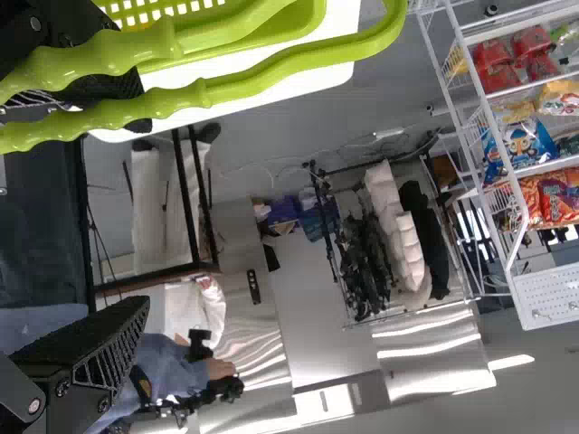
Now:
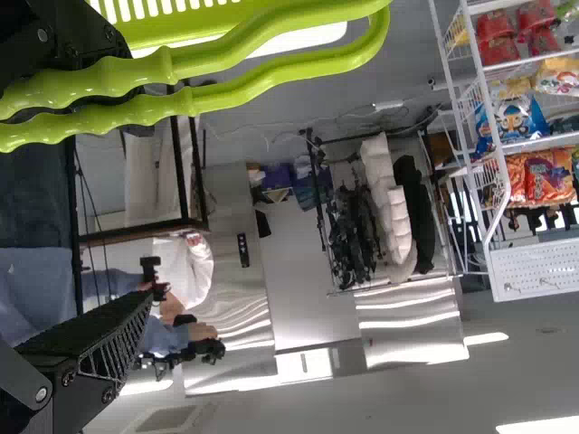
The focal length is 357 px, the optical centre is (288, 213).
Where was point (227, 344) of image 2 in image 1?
[244, 382]
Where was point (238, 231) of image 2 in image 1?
[247, 268]
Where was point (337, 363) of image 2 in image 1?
[359, 399]
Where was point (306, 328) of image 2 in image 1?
[322, 363]
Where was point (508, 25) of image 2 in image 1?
[505, 53]
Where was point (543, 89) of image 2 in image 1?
[547, 111]
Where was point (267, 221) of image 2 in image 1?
[275, 255]
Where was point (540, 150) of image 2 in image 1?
[552, 171]
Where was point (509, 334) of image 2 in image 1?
[535, 356]
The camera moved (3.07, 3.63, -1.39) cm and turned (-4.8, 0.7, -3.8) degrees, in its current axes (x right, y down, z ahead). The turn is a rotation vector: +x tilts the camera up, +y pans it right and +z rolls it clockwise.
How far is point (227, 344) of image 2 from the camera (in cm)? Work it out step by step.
Same point in image 1: (244, 382)
Lens distortion: small
Without the rotation = (244, 382) rotated by (4.8, -0.7, 3.8) degrees = (231, 344)
Disparity in x = 231 − 227 = 4 px, too small to triangulate
Depth ≈ 380.6 cm
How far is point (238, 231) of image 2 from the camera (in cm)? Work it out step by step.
Same point in image 1: (247, 268)
Lens distortion: small
Without the rotation = (247, 268) rotated by (4.8, -0.7, 3.8) degrees = (240, 235)
Disparity in y = 235 − 231 = 4 px, too small to triangulate
Depth ≈ 387.6 cm
